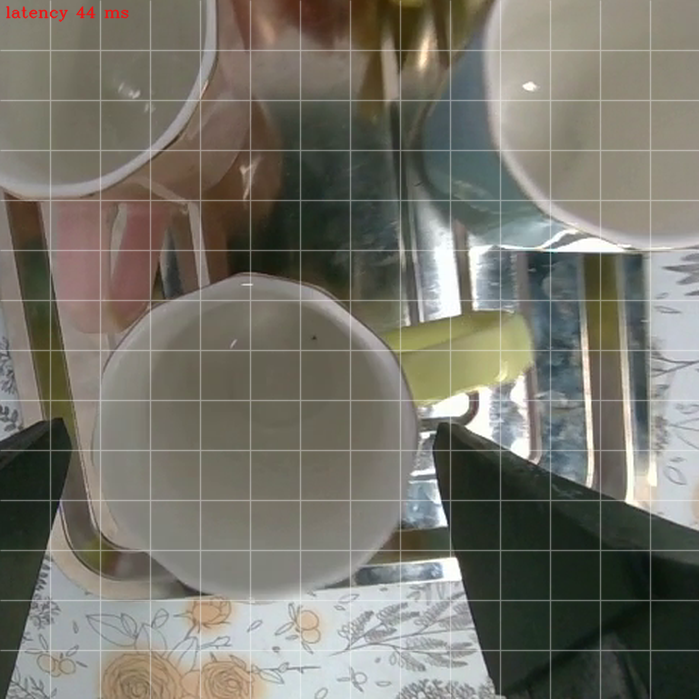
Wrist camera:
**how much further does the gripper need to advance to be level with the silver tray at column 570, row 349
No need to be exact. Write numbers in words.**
Eight centimetres

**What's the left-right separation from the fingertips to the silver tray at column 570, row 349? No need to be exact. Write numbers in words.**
Right: thirteen centimetres

